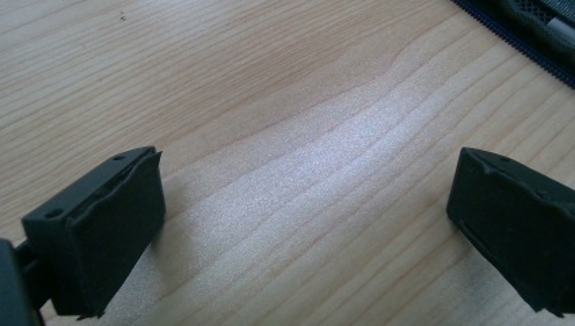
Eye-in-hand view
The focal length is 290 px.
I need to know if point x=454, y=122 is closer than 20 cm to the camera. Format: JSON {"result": true}
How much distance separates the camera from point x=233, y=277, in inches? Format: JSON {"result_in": 3.5}
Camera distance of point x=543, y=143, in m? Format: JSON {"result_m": 0.108}
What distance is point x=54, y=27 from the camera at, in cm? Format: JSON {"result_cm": 12.7}
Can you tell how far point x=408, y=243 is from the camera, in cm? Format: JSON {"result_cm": 9.3}
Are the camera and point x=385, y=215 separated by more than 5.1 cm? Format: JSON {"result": true}
